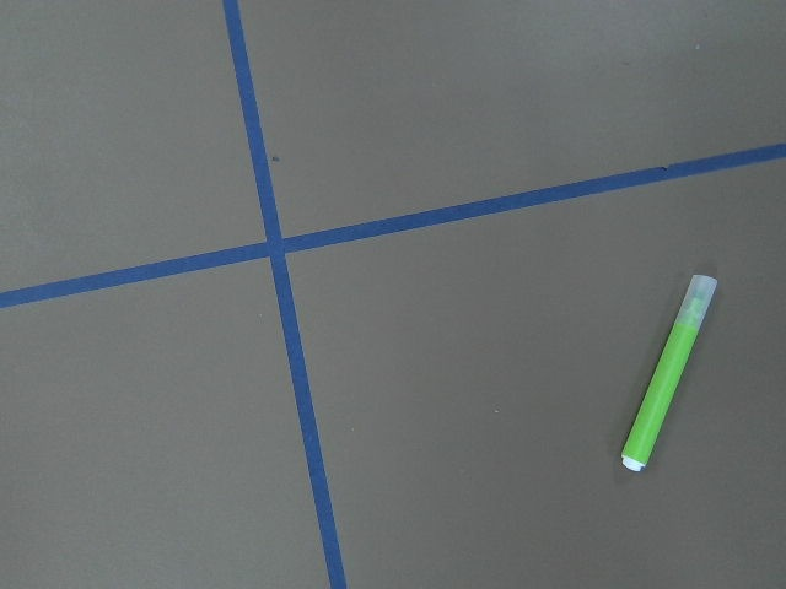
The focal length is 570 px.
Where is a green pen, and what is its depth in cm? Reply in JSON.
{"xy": [642, 436], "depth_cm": 36.3}
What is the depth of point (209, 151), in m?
0.383
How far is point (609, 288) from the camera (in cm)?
38.3
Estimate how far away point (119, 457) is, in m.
0.368
